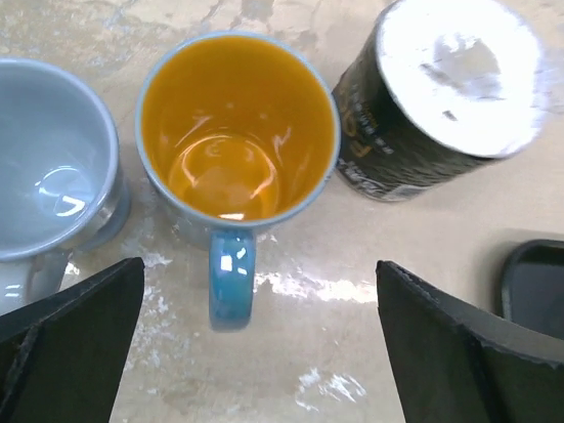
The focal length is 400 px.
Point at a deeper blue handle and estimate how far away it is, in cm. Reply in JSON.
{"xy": [231, 253], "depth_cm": 16.0}
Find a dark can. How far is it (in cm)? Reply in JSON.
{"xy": [404, 145], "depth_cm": 21.0}
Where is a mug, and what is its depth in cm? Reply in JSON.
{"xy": [39, 191], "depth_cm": 22.6}
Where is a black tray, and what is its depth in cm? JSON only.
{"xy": [551, 278], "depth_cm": 30.5}
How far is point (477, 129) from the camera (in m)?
0.19
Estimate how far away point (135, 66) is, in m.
0.28
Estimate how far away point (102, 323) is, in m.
0.11
